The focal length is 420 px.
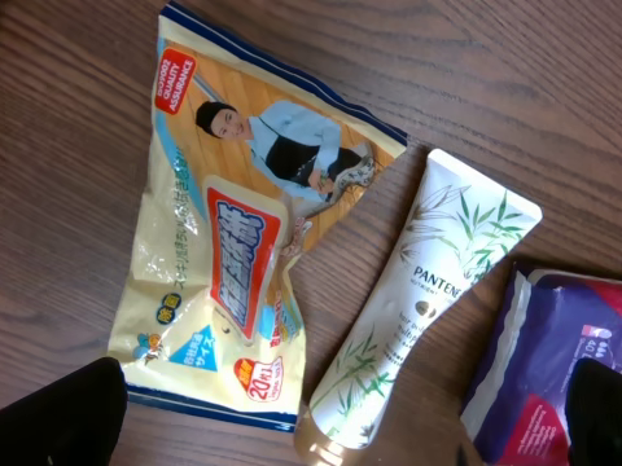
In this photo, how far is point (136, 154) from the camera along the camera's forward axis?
253mm

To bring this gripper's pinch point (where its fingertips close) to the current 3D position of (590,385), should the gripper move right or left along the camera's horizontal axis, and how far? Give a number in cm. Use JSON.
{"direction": "right", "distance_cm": 4.9}

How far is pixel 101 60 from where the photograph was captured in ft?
0.781

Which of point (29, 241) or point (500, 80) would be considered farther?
point (29, 241)

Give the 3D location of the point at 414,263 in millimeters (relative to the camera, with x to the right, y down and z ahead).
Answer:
(59, 17, 237)

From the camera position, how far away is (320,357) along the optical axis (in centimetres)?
29.7

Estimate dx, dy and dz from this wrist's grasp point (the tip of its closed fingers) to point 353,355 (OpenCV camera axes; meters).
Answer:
(0.022, 0.044, 0.173)

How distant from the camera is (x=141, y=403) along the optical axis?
0.259m

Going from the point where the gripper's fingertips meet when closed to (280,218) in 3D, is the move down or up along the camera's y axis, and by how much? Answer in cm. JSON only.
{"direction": "up", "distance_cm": 4.1}

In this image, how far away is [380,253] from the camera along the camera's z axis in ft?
0.903

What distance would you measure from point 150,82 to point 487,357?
0.277m

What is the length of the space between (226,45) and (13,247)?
18.2cm

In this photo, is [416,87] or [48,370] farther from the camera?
[48,370]

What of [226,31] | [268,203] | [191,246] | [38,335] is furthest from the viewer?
[38,335]

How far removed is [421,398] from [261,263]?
0.181 metres

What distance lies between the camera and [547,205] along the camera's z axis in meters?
0.269

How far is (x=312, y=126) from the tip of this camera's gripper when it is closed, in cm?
13.9

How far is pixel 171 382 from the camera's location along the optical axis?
258 mm

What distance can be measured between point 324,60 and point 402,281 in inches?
5.32

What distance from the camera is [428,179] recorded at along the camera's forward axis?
0.783 ft

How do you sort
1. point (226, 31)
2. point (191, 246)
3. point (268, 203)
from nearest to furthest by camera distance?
point (268, 203) < point (226, 31) < point (191, 246)

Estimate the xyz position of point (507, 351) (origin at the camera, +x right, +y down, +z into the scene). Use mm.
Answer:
(126, 76, 260)

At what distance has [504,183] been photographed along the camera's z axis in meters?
0.264

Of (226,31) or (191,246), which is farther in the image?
(191,246)

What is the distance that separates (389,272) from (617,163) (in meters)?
0.168

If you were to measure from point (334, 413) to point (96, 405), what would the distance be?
19.2cm

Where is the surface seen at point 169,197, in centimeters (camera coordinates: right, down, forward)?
(-7.5, -1.9, 23.0)
